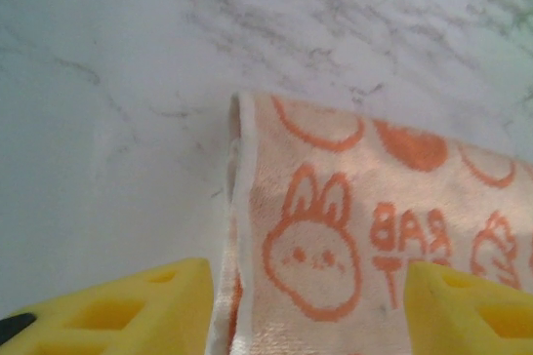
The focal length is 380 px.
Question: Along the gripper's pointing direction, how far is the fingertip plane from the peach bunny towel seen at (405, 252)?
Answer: 7.4 cm more.

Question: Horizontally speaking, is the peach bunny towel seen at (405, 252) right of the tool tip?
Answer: yes

